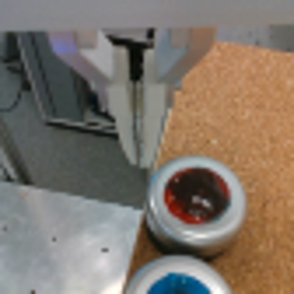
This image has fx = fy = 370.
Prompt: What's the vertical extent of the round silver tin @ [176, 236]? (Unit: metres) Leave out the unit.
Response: 0.039

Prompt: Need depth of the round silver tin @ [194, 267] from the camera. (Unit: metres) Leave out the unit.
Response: 0.214

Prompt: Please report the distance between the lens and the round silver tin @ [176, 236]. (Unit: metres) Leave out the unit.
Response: 0.232

